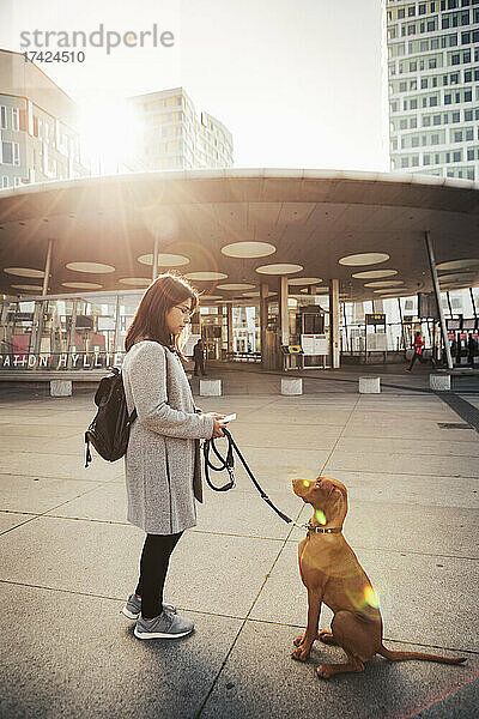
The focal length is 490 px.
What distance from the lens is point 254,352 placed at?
170 ft

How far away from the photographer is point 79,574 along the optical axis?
318 cm

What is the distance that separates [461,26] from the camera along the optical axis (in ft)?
258

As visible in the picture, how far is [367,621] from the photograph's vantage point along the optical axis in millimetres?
2164

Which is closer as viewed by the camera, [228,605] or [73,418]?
[228,605]

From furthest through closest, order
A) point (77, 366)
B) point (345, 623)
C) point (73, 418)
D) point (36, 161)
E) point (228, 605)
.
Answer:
1. point (36, 161)
2. point (77, 366)
3. point (73, 418)
4. point (228, 605)
5. point (345, 623)

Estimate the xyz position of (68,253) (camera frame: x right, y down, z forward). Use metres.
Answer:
(-8.03, -4.99, 23.08)

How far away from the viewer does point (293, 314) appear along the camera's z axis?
109 ft

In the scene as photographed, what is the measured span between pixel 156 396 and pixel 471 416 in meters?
9.08

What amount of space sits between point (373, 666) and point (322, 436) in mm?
5731

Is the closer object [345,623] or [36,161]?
[345,623]

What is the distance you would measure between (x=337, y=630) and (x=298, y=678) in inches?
11.7

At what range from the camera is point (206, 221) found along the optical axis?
17.4 m

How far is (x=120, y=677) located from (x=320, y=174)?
1276 centimetres

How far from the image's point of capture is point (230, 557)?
11.2 feet

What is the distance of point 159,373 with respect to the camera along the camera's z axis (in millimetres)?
2357

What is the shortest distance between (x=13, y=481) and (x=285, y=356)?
2556 centimetres

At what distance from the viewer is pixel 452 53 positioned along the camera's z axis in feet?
261

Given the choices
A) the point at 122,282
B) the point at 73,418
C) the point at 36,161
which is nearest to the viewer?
the point at 73,418

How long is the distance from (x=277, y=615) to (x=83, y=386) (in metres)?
18.2

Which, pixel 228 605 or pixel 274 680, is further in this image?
pixel 228 605

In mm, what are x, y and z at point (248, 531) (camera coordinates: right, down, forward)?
(71, 1366, 3900)

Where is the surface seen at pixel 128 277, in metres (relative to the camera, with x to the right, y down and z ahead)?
(-7.10, -5.25, 31.42)
